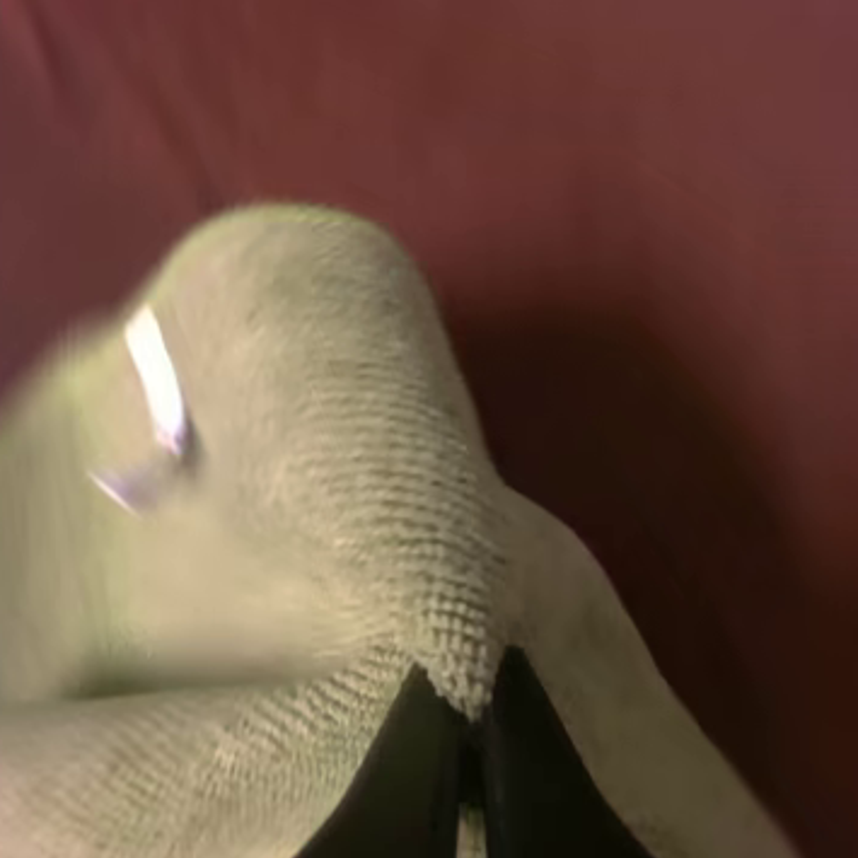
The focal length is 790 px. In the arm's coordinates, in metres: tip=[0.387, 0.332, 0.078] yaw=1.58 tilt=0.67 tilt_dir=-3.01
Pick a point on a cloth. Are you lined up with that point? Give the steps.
Cloth: pixel (813, 228)
Going straight down, the gripper lands at: (498, 664)
Gap right in the image ≈ 0.079 m
Gap up in the image ≈ 0.104 m
Image right, in the arm's axes = (cos(yaw), sin(yaw)) = (cos(1.58), sin(1.58)) = (-0.009, 1.000)
Image up, in the arm's axes = (-sin(yaw), cos(yaw)) = (-1.000, -0.009)
Move = gap right * image right + gap up * image up = 0.079 * (-0.009, 1.000) + 0.104 * (-1.000, -0.009) = (-0.105, 0.078) m
Goal = tip + move = (0.387, 0.332) + (-0.105, 0.078) = (0.282, 0.410) m
Length of the move = sqrt((-0.105)^2 + 0.078^2) = 0.131 m
Lined up (within 0.02 m)? 0.131 >= 0.02, so no
